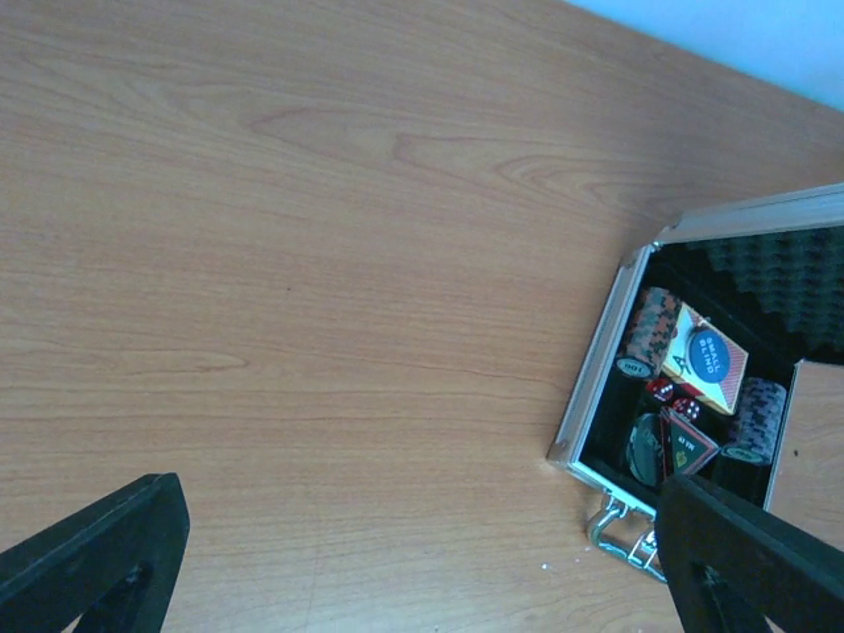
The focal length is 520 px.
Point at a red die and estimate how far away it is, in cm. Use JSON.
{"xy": [661, 388], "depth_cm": 44.0}
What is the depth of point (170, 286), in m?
0.323
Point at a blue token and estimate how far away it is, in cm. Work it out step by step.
Position in the image: (707, 348)
Endpoints: (699, 331), (719, 381)
Size in pixels = √((719 − 699)² + (381 − 331)²) = 54 px
Physical size ≈ 4.7 cm
Distance = focal length × physical size ÷ size in pixels = 520 × 4.7 ÷ 54 = 45.3 cm
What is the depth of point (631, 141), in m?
0.508
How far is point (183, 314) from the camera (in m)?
0.323
